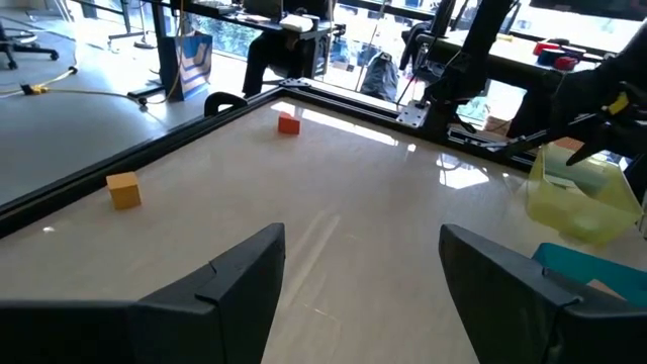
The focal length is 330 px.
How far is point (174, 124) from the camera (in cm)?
244.1
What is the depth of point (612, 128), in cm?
43.0
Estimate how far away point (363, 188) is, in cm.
52.0
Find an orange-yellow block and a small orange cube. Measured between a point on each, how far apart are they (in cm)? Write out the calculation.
Orange-yellow block: at (122, 182), depth ≈ 38.5 cm
Small orange cube: at (288, 122), depth ≈ 62.1 cm
Offset across the image ≈ 20.5 cm
Depth offset = 62.1 − 38.5 = 23.6 cm
Distance = √(offset across the image² + depth offset²) = √(20.5² + 23.6²) = 31.3 cm
